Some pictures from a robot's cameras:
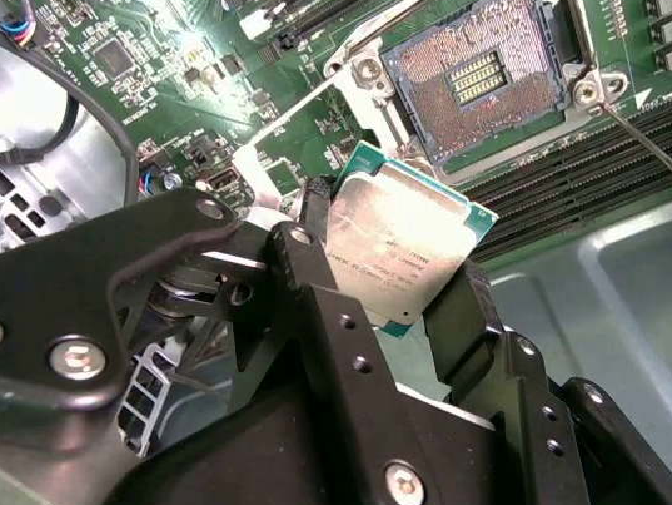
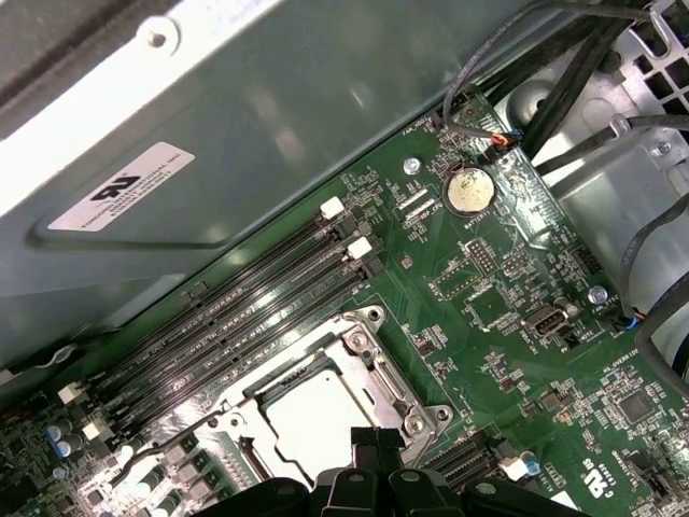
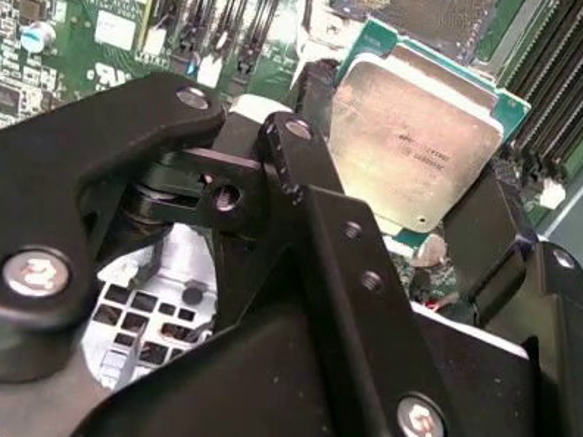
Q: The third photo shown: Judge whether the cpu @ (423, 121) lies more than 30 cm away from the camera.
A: No.
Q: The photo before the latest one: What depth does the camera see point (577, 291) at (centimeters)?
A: Depth: 18.9 cm.
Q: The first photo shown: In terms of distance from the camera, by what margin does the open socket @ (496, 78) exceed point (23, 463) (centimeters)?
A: Estimated 13.3 cm.
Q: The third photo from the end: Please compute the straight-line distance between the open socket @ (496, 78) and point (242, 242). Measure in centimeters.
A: Close to 12.7 cm.
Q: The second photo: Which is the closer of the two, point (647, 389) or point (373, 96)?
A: I'd say point (373, 96).
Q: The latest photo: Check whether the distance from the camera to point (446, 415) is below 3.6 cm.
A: No.
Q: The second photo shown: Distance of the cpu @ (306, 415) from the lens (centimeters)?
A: Roughly 19.4 cm from the viewpoint.
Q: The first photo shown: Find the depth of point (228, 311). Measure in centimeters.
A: About 11.7 cm from the camera.
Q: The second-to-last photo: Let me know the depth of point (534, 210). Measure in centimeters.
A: Estimated at 18.9 cm.
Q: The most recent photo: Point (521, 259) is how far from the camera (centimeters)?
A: Somewhere near 12.3 cm.
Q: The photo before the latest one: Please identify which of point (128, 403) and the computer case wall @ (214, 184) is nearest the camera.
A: the computer case wall @ (214, 184)
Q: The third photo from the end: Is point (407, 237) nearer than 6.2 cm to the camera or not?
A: No.
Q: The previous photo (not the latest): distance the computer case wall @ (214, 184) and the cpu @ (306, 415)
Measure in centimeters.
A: About 11.9 cm, straight-line.
